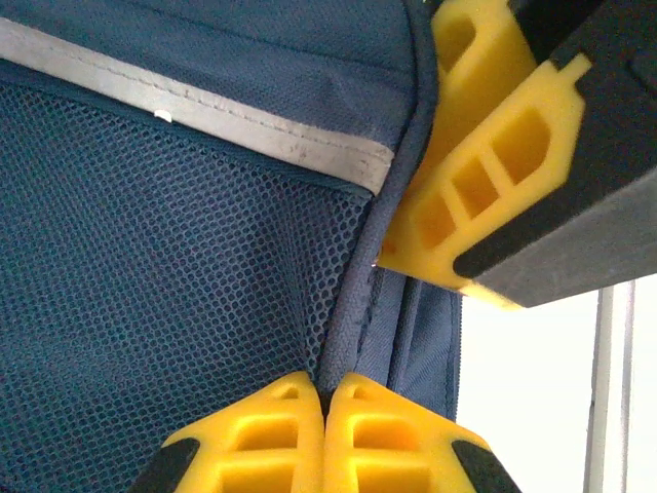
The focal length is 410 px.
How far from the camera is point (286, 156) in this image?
95 millimetres

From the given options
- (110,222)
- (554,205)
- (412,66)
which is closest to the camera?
(554,205)

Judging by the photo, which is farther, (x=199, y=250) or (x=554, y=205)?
(x=199, y=250)

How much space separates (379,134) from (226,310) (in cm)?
5.8

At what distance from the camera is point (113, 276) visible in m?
0.109

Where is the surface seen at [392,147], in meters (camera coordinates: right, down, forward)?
(0.015, -0.021, 0.083)

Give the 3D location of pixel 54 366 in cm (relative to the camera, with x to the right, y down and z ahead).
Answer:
(-7.1, 3.1, 10.6)

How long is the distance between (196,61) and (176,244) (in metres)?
0.046

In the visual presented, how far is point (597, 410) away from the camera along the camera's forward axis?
0.251 metres

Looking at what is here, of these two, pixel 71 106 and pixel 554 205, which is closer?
pixel 554 205

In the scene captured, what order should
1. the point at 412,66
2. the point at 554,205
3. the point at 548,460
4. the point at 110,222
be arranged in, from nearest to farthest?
the point at 554,205 < the point at 412,66 < the point at 110,222 < the point at 548,460

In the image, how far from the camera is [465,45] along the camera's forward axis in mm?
86

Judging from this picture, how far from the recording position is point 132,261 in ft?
0.355

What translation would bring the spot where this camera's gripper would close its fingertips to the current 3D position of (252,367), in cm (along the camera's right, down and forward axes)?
(-1.8, -0.5, 0.7)

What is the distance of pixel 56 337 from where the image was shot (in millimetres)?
108

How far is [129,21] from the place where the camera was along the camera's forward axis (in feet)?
0.339

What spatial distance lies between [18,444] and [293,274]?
0.273 feet

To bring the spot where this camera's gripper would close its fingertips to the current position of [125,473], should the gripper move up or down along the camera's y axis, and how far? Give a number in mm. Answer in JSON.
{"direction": "down", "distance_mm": 23}

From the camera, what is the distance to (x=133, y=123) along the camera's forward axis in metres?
0.108

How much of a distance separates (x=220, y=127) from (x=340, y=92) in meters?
0.031

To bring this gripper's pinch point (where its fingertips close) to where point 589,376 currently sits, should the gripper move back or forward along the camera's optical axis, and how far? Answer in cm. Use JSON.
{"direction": "forward", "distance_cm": 16.3}

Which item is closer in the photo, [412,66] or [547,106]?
[547,106]

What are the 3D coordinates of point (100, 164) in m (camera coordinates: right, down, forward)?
(-0.061, -0.023, 0.110)

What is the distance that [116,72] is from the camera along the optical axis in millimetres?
104

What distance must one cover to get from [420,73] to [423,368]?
11.5 centimetres

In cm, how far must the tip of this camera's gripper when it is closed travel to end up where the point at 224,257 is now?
4.3

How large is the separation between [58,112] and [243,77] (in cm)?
5.8
